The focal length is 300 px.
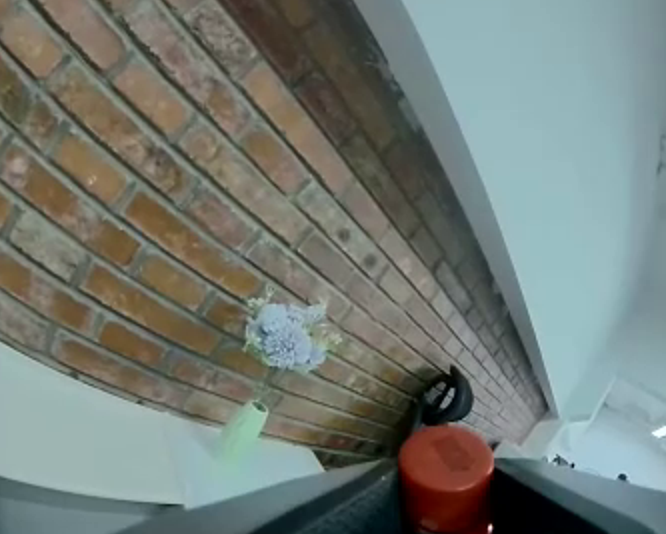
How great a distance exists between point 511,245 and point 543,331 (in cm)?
52.7

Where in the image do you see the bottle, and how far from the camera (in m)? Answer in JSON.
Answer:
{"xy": [449, 515], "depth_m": 0.066}

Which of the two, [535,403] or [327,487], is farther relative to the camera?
[535,403]

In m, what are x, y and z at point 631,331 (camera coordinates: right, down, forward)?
(2.601, 0.504, 1.769)

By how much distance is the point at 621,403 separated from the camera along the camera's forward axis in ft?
11.52

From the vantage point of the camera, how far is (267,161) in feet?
1.56

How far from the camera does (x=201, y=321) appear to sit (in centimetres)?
50.5

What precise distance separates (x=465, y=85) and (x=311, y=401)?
0.69 m

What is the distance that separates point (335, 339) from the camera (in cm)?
64.2

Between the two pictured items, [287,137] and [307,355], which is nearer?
[307,355]

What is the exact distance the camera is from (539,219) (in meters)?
0.61

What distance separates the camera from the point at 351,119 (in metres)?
0.50

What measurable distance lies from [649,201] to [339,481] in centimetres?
211.5

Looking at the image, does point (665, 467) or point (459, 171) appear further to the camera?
point (665, 467)

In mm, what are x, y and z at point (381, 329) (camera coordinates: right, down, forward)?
(108, 144, 696)

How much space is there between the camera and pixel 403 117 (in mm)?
537

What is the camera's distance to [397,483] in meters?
0.08

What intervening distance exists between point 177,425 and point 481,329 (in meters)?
0.88
